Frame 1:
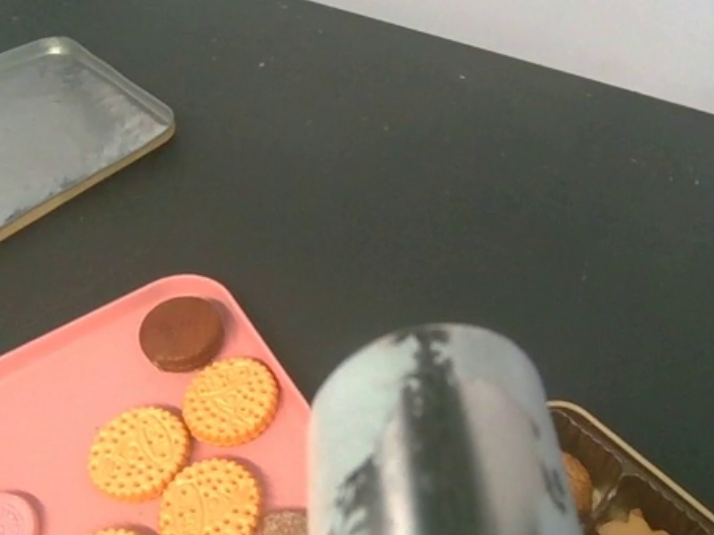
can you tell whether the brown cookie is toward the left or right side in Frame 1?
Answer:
left
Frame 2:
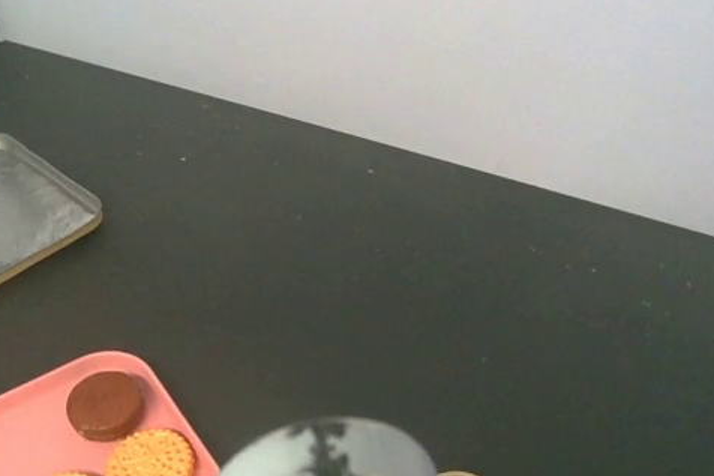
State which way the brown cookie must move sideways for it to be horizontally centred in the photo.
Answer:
right
